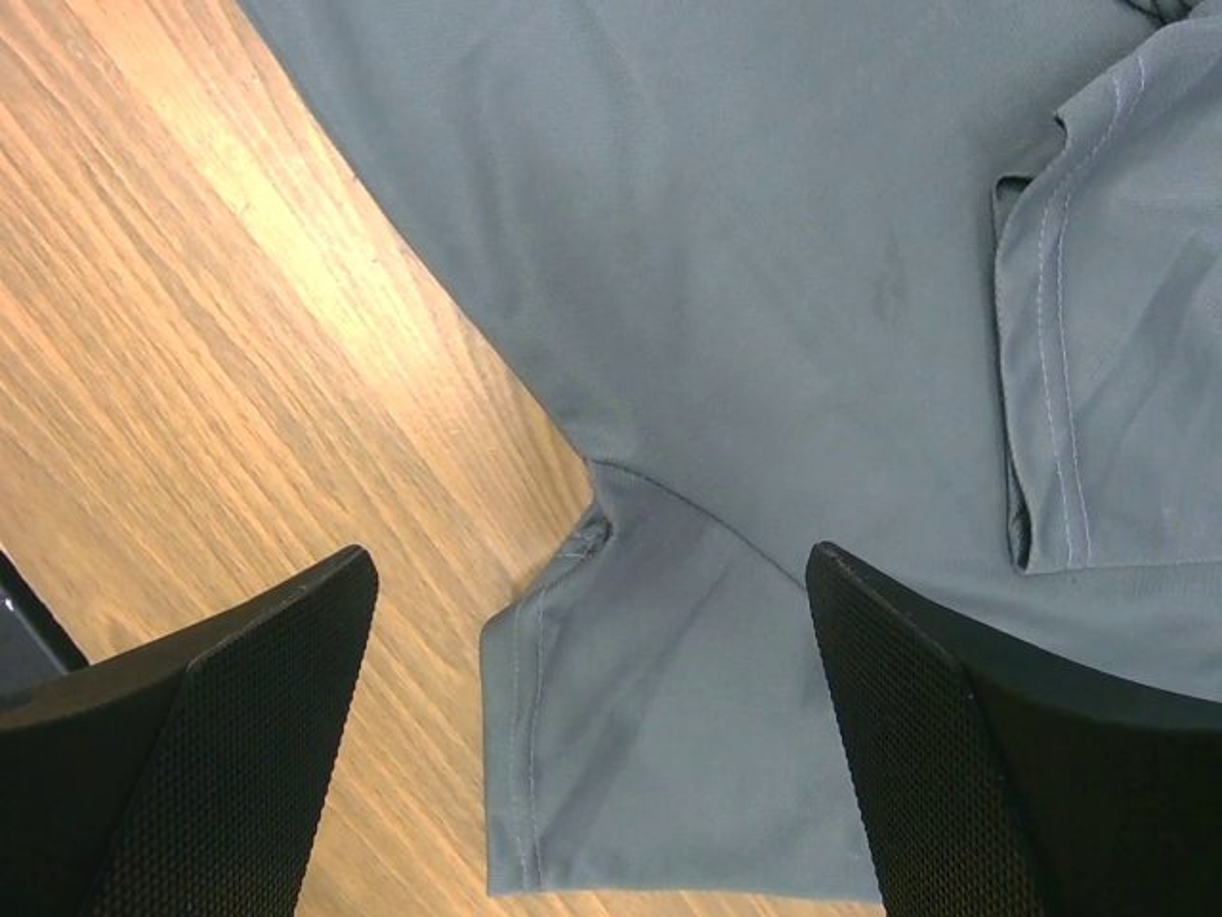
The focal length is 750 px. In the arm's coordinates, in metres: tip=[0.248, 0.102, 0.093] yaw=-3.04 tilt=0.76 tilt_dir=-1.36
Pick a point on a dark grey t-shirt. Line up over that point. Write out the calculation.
Dark grey t-shirt: pixel (860, 276)
Spot straight below the gripper: (623, 496)
Gap right in the picture ≈ 0.068 m
Gap up in the picture ≈ 0.064 m
Picture right, in the arm's axes = (cos(yaw), sin(yaw)) = (cos(-3.04), sin(-3.04)) = (-0.995, -0.101)
Picture up, in the arm's axes = (-sin(yaw), cos(yaw)) = (0.101, -0.995)
Move = gap right * picture right + gap up * picture up = 0.068 * (-0.995, -0.101) + 0.064 * (0.101, -0.995) = (-0.061, -0.071) m
Goal = tip + move = (0.248, 0.102) + (-0.061, -0.071) = (0.187, 0.031) m
Length of the move = sqrt((-0.061)^2 + (-0.071)^2) = 0.094 m
Lined up before moving (within 0.02 m)? 0.094 >= 0.02, so no
